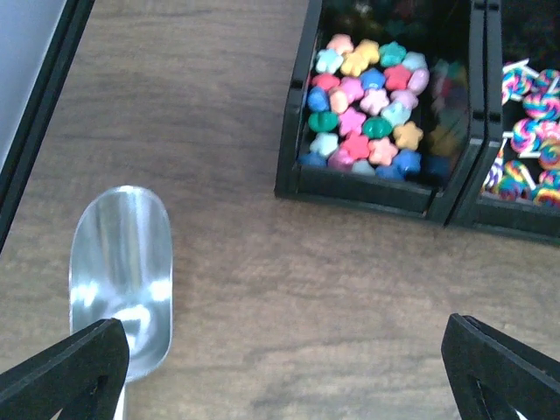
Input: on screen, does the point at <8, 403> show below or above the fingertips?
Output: below
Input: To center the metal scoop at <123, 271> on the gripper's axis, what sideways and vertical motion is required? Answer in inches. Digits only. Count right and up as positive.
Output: (-4.1, -2.2)
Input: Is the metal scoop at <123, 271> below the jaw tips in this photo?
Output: no
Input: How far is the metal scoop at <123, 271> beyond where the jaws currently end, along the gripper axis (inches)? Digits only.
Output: 4.5
